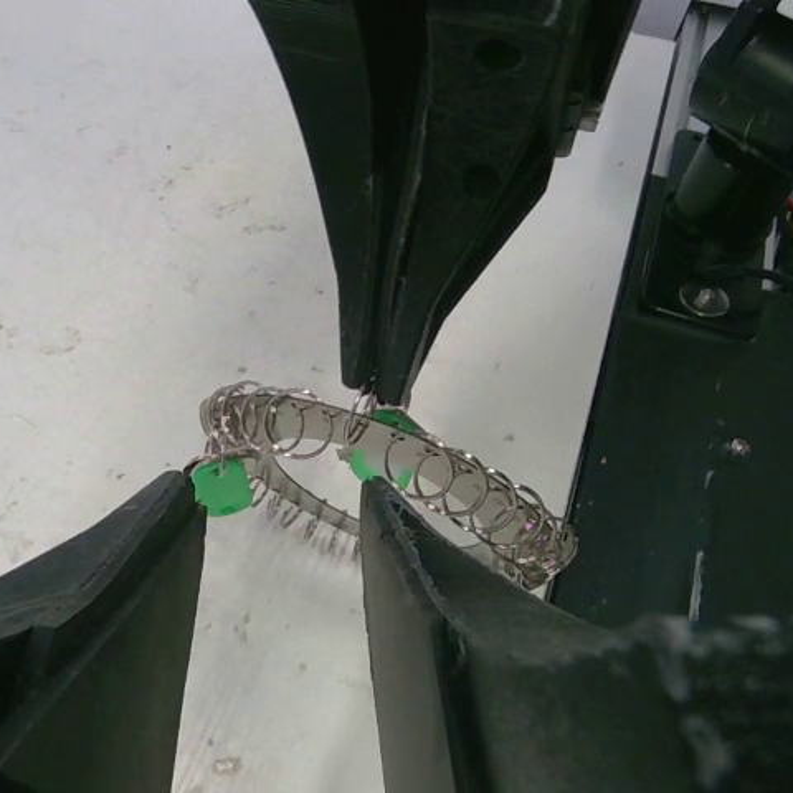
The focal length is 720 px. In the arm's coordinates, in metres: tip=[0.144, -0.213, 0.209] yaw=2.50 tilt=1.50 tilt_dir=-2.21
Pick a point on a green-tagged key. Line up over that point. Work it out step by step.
Green-tagged key: pixel (389, 417)
Going straight down, the gripper lands at: (279, 706)
Error right in the image ≈ 0.032 m
Error up in the image ≈ 0.049 m
Image right, in the arm's axes = (cos(yaw), sin(yaw)) = (cos(2.50), sin(2.50)) = (-0.801, 0.598)
Image up, in the arm's axes = (-sin(yaw), cos(yaw)) = (-0.598, -0.801)
Move = error right * image right + error up * image up = 0.032 * (-0.801, 0.598) + 0.049 * (-0.598, -0.801) = (-0.055, -0.020) m
Goal = tip + move = (0.144, -0.213) + (-0.055, -0.020) = (0.089, -0.233) m
Distance to move = sqrt((-0.055)^2 + (-0.020)^2) = 0.059 m
Lined up to begin with (within 0.02 m)? 0.059 >= 0.02, so no
